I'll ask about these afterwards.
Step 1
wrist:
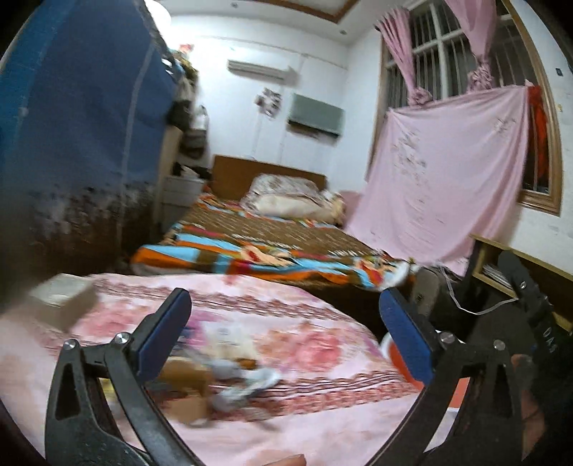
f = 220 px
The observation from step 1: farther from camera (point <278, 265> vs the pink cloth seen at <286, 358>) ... point <278, 265>
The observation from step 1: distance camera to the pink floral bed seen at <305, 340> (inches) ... 10.9
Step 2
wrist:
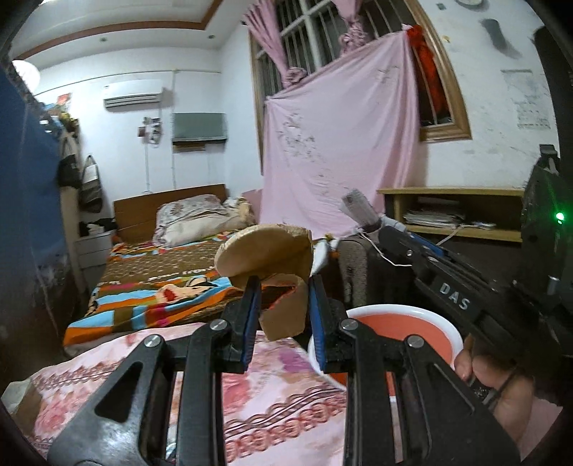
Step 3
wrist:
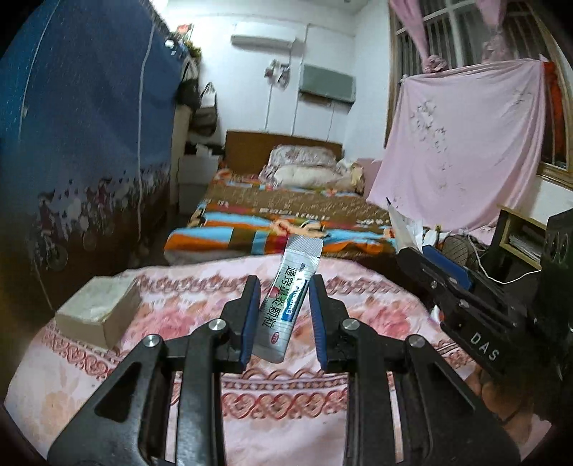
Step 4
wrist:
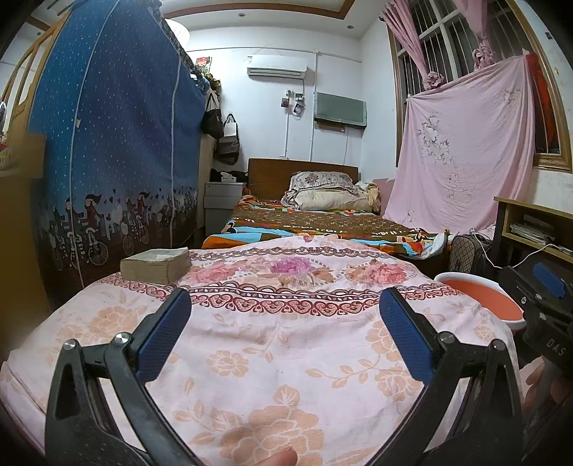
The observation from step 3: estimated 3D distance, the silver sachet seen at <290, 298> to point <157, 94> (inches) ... 60.5
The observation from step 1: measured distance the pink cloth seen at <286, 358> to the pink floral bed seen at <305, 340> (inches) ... 1.7
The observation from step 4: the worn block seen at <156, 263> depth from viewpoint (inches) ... 11.1
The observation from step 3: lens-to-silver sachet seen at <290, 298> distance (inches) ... 4.5
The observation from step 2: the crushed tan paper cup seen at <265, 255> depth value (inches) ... 4.3
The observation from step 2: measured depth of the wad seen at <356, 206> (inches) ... 7.0
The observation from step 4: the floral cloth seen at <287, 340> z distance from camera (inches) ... 7.3
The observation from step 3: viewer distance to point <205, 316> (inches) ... 9.7
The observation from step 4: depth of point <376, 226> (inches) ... 57.6
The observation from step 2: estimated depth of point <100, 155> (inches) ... 70.2
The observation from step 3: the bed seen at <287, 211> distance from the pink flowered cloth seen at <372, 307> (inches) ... 37.6
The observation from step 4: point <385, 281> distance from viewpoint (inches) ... 12.8
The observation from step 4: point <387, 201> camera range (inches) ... 82.5
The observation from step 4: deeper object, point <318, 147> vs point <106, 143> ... point <318, 147>
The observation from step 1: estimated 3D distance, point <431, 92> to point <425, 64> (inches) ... 13.4
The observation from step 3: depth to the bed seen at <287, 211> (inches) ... 47.7
